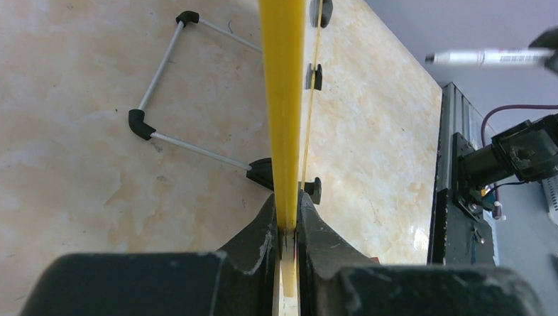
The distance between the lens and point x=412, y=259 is 13.9 inches.
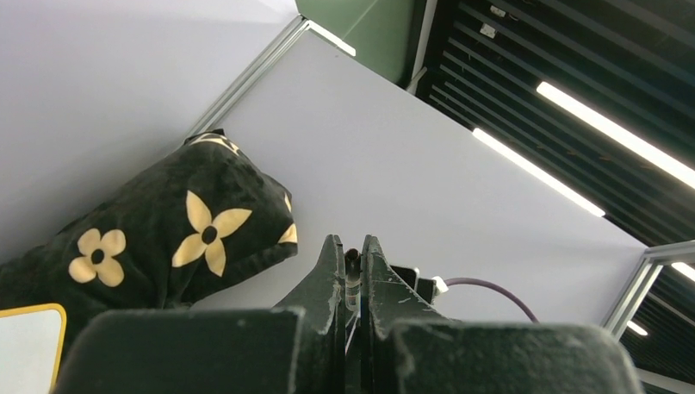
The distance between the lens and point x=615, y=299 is 31.2 inches.
